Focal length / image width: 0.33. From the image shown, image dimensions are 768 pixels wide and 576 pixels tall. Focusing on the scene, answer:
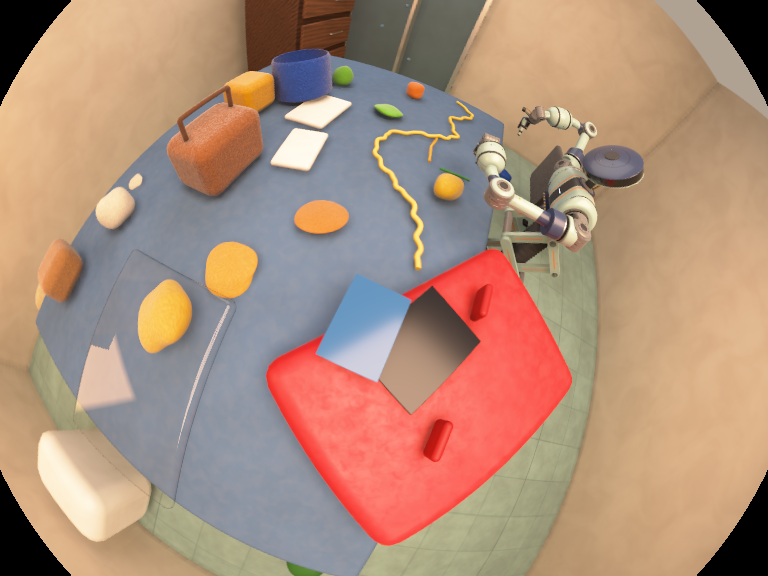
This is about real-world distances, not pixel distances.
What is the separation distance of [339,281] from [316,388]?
39.6cm

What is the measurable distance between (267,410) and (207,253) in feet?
2.023

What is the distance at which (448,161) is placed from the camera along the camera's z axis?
1.284m

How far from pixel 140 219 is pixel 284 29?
7.256 ft

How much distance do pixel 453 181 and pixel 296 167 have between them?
70.8 centimetres

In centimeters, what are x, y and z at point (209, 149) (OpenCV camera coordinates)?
(-63.9, -50.7, 68.8)

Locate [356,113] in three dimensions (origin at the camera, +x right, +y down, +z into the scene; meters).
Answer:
(-0.166, -1.055, 1.295)

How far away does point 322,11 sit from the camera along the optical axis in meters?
1.382

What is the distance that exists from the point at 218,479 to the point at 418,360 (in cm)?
78.4

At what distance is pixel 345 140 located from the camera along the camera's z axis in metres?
1.175

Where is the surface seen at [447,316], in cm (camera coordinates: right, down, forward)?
(19.6, 8.8, 76.9)

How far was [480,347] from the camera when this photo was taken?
2.518 ft

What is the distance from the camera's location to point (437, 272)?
0.997m

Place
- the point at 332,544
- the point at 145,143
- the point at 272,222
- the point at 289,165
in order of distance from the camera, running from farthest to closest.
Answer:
the point at 145,143 > the point at 289,165 > the point at 272,222 > the point at 332,544

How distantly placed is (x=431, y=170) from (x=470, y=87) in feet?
7.508

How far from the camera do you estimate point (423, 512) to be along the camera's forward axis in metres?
0.540

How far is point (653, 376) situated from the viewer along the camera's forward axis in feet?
3.808

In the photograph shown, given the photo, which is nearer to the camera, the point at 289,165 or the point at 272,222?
the point at 272,222

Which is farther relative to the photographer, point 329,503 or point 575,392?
point 575,392

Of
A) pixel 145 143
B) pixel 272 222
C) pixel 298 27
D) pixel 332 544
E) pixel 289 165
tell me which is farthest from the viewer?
pixel 145 143

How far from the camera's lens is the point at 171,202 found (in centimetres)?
84.4

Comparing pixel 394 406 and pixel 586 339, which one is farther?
pixel 586 339

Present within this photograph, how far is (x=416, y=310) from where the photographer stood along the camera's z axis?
0.756m
